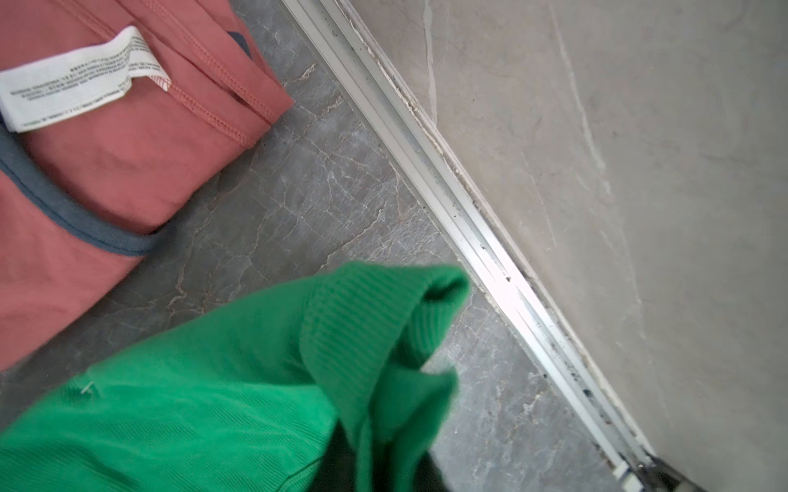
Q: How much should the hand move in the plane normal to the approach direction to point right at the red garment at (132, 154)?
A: Left: 5.5 inches / up: 2.4 inches
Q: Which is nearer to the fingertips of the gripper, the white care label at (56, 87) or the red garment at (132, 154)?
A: Nearer: the red garment
